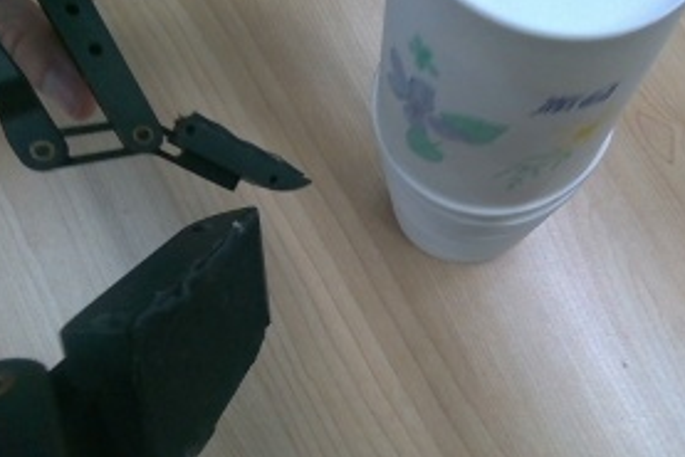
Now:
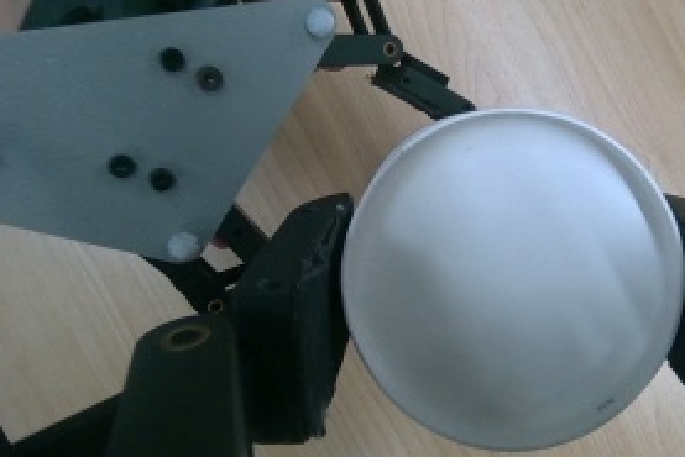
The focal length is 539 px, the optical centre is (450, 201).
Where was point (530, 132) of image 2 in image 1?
out of view
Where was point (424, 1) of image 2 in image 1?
out of view
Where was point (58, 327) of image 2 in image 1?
out of view
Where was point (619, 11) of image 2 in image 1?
out of view
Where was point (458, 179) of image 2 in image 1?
out of view
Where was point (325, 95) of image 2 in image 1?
[321, 75]
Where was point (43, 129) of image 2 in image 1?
out of view
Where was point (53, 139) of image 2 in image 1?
out of view
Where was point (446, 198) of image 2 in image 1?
out of view
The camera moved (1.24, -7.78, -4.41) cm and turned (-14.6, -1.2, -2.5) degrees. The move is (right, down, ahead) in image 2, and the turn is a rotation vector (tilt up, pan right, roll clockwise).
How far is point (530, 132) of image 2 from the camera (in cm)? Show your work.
In image 1: out of view, so can't triangulate
Depth ≈ 8.7 cm
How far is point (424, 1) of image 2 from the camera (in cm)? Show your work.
In image 1: out of view, so can't triangulate
Depth ≈ 29.9 cm
